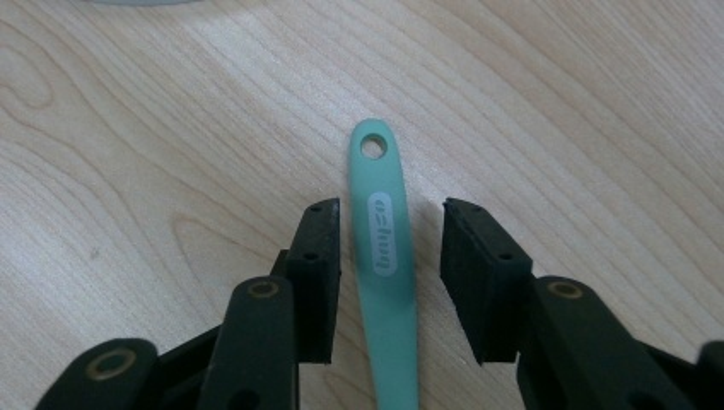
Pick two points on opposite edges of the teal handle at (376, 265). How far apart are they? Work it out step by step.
True span ≈ 1.7 cm
Edges: (355, 267), (411, 262)
Span in the image = √((411 − 355)² + (267 − 262)²) = 56 px
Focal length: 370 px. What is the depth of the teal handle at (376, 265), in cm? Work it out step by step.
Distance = focal length × true span / span in the image = 370 × 1.7 / 56 = 11.2 cm
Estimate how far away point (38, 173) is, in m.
0.114
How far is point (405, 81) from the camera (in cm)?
11.8
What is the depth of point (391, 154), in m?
0.114
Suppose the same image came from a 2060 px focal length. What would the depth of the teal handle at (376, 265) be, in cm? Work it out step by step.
Distance = focal length × true span / span in the image = 2060 × 1.7 / 56 = 62.5 cm
